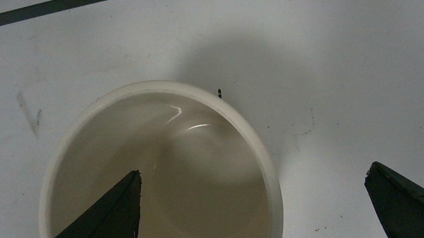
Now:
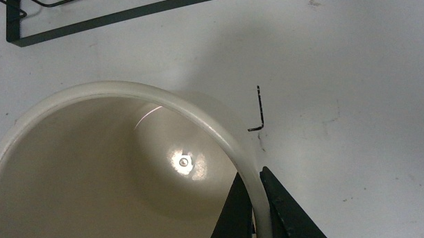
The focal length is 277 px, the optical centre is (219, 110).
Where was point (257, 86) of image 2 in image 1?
[219, 90]
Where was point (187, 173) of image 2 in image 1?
hidden
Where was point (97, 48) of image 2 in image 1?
[38, 41]
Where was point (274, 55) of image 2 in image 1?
[239, 53]
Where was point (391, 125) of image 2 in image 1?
[373, 141]
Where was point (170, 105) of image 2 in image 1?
moved
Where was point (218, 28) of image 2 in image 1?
[176, 19]
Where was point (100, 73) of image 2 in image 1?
[41, 71]
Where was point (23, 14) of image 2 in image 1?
out of view
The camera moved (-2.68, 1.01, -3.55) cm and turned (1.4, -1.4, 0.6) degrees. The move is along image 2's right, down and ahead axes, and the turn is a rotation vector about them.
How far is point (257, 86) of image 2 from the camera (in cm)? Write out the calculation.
In image 1: (219, 90)
Lens distortion: small
Without the rotation = (219, 90) rotated by (-1.4, 1.4, -0.6) degrees = (226, 97)
Shift in x = 226 - 257 = -31 px
Pixels from centre = 226 - 219 = 7 px
Depth = (focal length * move right - pixels from centre * move ahead) / shift = (277 * (-2.68) - 7 * (-3.55)) / (-31) = (-742.36 - (-24.85)) / (-31) = -717.51 / (-31) = 23.1 cm
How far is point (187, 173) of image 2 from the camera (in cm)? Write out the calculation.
In image 1: hidden, so can't triangulate
Estimated depth: about 16.2 cm
